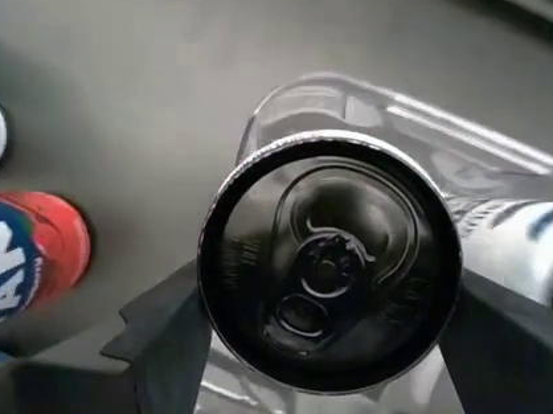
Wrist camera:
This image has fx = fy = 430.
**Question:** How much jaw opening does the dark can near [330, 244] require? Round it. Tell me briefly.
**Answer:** Close to 6 cm.

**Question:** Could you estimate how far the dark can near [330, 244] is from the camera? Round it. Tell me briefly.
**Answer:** Maybe 9 cm.

